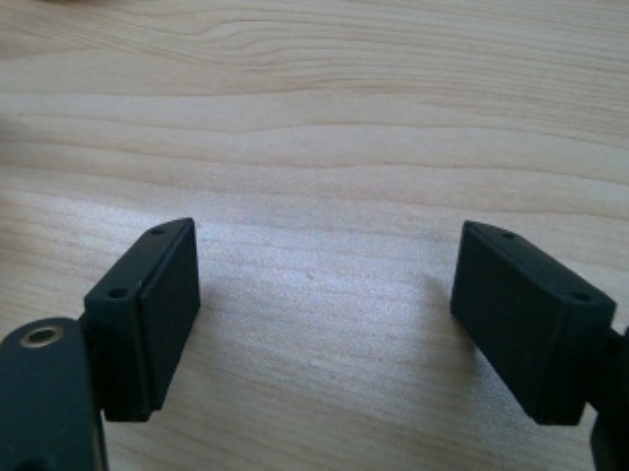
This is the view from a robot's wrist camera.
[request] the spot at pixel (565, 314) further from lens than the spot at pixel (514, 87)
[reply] no
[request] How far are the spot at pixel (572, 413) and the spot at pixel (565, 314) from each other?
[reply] about 0.018 m
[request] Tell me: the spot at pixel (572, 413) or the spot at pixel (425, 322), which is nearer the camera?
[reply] the spot at pixel (572, 413)
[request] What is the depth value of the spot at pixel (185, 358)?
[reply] about 0.096 m
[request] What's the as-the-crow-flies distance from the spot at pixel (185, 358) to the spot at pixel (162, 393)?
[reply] about 0.028 m
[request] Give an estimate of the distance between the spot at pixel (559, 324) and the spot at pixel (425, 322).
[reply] about 0.040 m
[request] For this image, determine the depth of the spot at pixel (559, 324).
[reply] about 0.065 m
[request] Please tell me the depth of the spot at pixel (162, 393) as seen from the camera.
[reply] about 0.068 m
